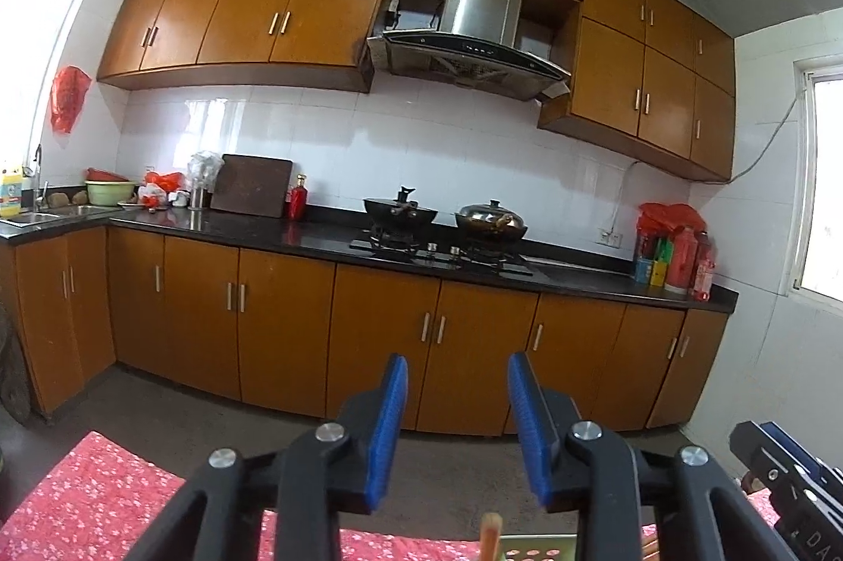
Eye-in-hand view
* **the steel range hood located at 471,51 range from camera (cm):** 119.7
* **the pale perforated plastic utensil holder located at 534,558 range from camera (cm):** 21.2
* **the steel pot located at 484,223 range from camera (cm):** 141.0
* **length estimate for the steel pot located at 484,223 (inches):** 10.4
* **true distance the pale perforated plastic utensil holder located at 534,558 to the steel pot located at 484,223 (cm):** 126.8
